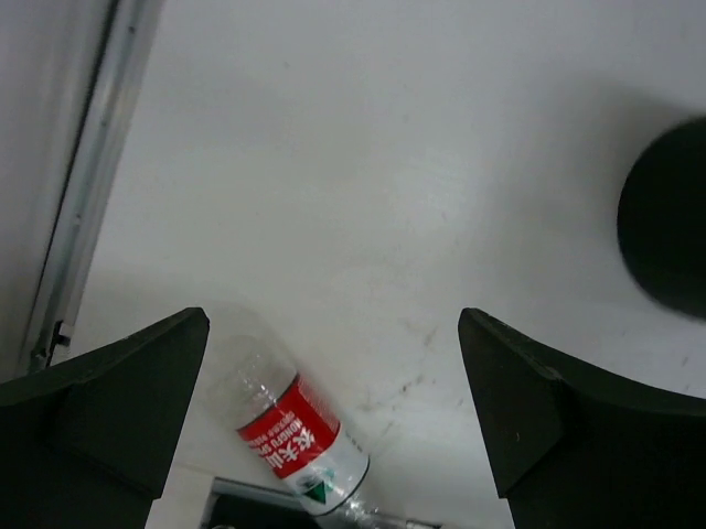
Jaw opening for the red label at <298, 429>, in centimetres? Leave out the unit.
5.8

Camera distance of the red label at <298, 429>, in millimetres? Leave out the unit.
304

